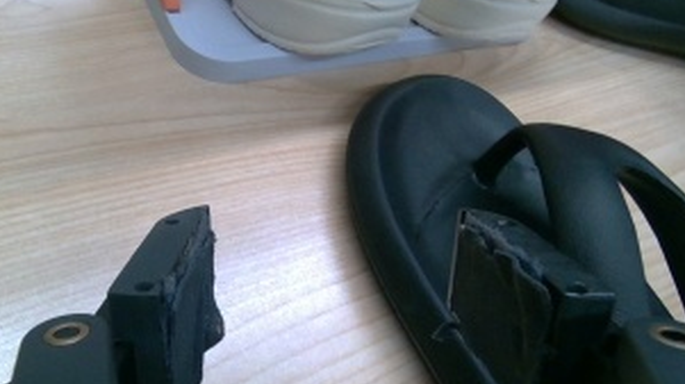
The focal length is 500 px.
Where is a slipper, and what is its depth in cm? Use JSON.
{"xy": [456, 171], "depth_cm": 21.4}
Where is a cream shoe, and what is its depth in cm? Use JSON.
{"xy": [326, 10], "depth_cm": 19.8}
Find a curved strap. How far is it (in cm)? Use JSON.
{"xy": [588, 164], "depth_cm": 17.1}
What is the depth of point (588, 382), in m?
0.074
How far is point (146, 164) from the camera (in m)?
0.186
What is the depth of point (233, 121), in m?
0.208
